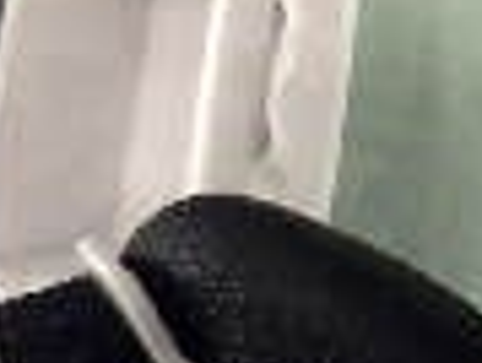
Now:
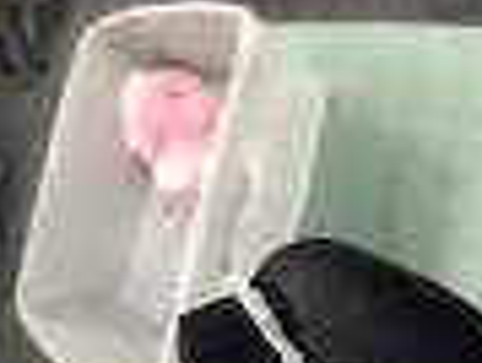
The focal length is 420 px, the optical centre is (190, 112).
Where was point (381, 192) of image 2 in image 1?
[454, 52]
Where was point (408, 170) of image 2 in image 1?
out of view
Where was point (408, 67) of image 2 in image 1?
out of view
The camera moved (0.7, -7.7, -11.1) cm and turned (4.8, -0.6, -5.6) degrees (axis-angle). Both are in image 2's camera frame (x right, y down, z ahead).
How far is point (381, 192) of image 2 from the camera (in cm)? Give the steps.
Match in image 1: (454, 52)
Lens distortion: too large to triangulate
Depth by eye ≈ 36.7 cm
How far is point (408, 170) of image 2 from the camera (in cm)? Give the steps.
Match in image 1: out of view, so can't triangulate
Depth by eye ≈ 35.7 cm
